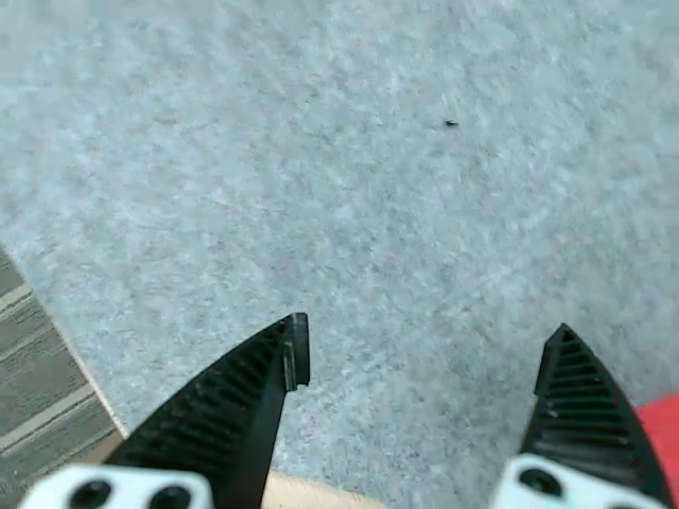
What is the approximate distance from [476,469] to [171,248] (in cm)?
18.5

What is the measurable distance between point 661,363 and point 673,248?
0.054 meters

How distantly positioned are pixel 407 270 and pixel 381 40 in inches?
4.38

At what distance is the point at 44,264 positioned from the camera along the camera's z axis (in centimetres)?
25.0

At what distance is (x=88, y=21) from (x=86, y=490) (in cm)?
24.3

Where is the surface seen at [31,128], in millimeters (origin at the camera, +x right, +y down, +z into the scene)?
(-151, -62, 248)

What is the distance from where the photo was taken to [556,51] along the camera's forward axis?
8.83 inches

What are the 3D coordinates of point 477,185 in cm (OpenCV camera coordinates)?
(7.2, -3.1, 22.9)

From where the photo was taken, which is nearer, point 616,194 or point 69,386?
point 616,194

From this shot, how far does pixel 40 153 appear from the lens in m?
0.248

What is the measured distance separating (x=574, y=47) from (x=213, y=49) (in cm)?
17.1

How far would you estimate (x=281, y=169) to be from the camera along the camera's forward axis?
0.779 ft

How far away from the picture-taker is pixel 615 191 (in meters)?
0.225

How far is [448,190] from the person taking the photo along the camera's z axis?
231 millimetres

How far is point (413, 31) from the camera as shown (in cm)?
23.1

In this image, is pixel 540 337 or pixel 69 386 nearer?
pixel 540 337

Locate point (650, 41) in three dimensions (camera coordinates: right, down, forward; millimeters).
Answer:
(149, -95, 221)

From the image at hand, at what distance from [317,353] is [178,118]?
13.6cm

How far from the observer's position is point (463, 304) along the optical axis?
0.232 m

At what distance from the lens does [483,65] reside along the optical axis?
22.7cm
